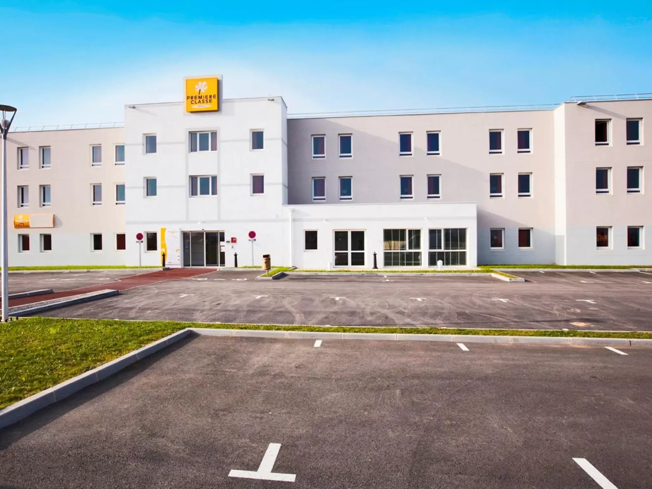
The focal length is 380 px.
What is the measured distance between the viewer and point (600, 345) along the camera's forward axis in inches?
299

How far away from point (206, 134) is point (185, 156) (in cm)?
212

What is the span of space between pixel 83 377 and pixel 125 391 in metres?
0.67

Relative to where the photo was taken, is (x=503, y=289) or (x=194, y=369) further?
(x=503, y=289)

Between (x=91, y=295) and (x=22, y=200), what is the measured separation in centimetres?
2429

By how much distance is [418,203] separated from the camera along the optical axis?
2502cm

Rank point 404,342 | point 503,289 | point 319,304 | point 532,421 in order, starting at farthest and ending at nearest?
point 503,289, point 319,304, point 404,342, point 532,421

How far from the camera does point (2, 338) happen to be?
736 centimetres

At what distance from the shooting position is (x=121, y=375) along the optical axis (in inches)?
231

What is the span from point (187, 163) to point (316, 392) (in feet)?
82.5

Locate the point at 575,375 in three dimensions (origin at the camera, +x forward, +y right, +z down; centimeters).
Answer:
(594, 386, 202)

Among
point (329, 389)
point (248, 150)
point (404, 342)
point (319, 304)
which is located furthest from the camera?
point (248, 150)

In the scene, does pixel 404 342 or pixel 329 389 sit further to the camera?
pixel 404 342

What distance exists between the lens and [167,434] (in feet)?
13.4

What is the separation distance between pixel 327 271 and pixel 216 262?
9094 mm

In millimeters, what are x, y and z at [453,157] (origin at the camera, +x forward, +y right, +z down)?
(28071, 9308, -6338)

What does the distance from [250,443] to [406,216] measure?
22401 millimetres

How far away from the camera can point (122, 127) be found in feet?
96.9

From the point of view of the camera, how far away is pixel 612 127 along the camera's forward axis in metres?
26.1

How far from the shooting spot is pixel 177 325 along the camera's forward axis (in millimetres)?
8593

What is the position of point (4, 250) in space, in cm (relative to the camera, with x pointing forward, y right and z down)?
(893, -749, 15)

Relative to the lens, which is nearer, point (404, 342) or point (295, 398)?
point (295, 398)

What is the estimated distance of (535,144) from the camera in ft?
90.9
